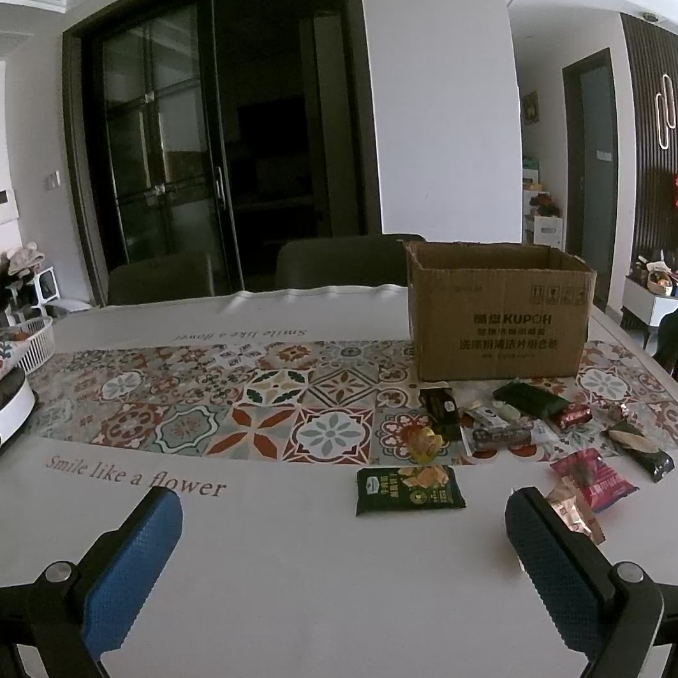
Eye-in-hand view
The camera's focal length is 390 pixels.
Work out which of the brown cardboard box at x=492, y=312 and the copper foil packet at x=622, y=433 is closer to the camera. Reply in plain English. The copper foil packet is in front.
